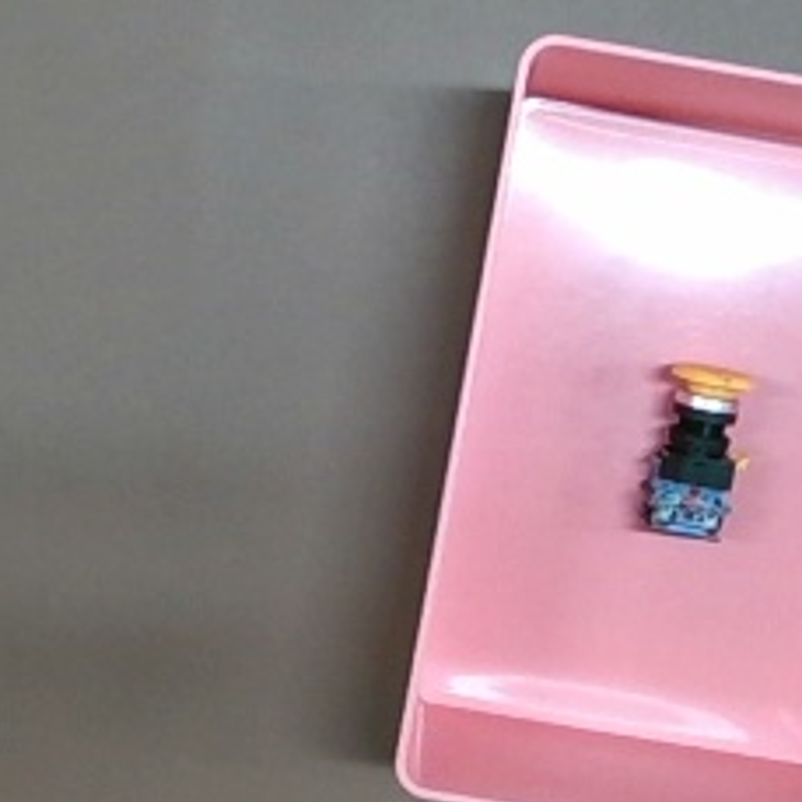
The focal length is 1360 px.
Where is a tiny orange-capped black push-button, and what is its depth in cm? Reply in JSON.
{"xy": [698, 453], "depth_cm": 63.2}
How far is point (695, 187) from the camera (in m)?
0.64
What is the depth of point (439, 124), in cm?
64.6
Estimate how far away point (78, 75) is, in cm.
65.0
